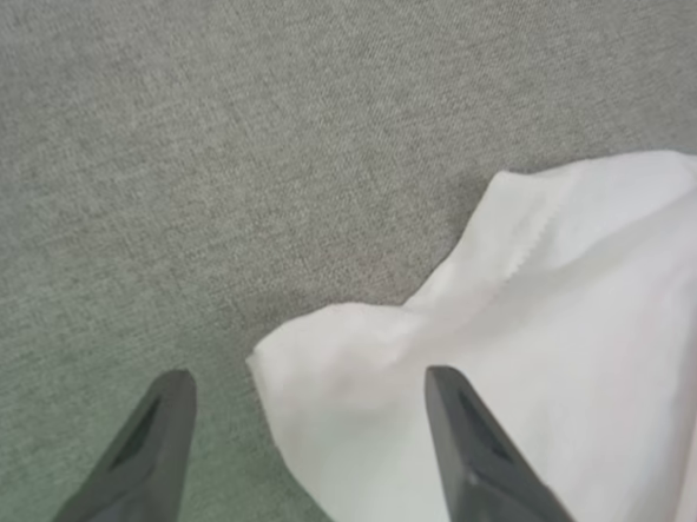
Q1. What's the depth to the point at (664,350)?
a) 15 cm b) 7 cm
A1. a)

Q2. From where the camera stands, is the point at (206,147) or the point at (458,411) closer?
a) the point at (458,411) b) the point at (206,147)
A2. a)

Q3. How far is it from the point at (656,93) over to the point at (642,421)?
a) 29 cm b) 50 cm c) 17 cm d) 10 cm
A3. d)

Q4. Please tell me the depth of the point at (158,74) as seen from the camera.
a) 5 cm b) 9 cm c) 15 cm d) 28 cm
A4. c)

